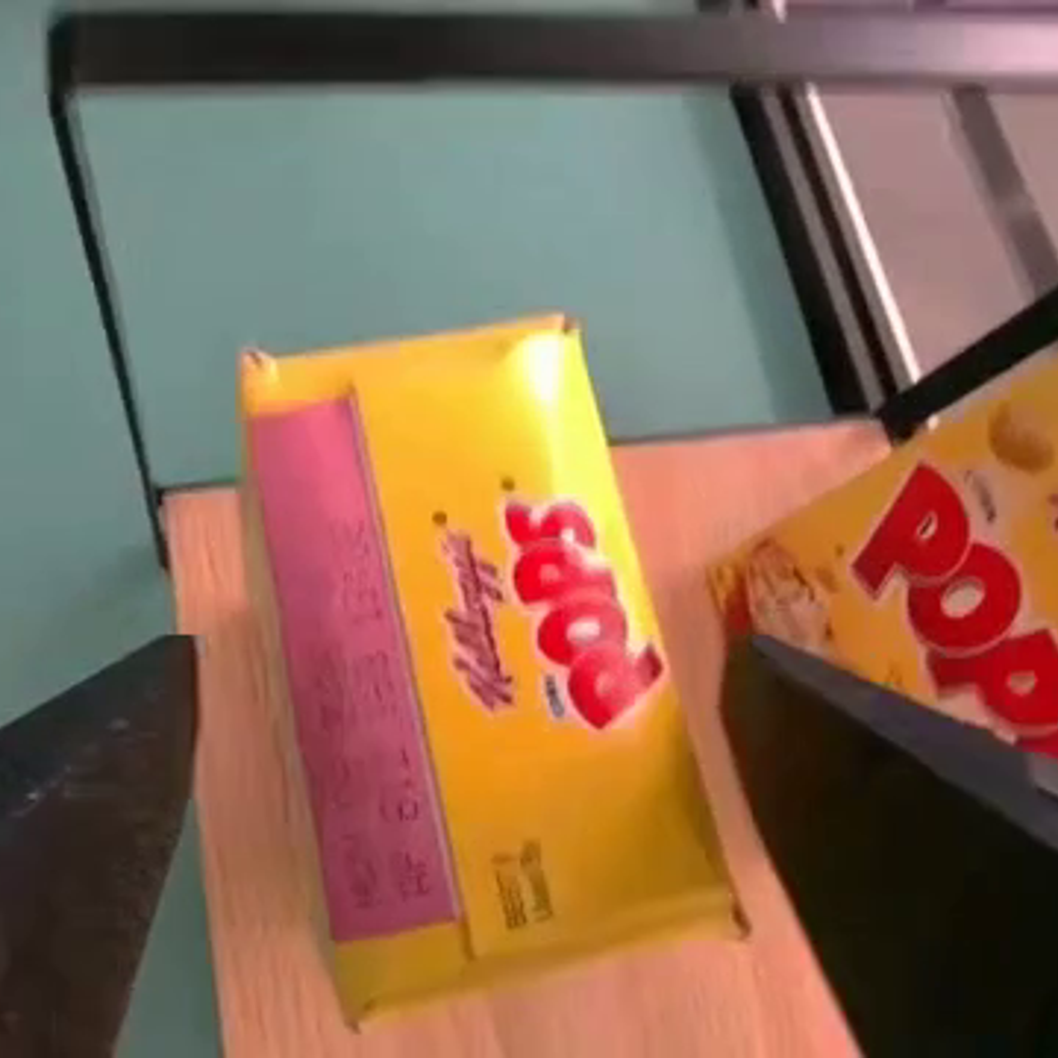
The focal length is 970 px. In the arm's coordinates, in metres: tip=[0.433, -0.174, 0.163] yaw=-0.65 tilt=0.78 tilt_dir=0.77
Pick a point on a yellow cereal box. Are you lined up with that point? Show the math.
Yellow cereal box: pixel (489, 730)
Spot straight below the gripper: (485, 686)
Error right in the image ≈ -0.003 m
Error up in the image ≈ -0.008 m
Image right, in the arm's axes = (cos(yaw), sin(yaw)) = (cos(-0.65), sin(-0.65)) = (0.796, -0.605)
Image up, in the arm's axes = (-sin(yaw), cos(yaw)) = (0.605, 0.796)
Move = error right * image right + error up * image up = -0.003 * (0.796, -0.605) + (-0.008) * (0.605, 0.796) = (-0.007, -0.005) m
Target = tip + move = (0.433, -0.174) + (-0.007, -0.005) = (0.426, -0.179) m
Distance to move = sqrt((-0.007)^2 + (-0.005)^2) = 0.009 m
Lined up (within 0.02 m)? 0.009 < 0.02, so yes
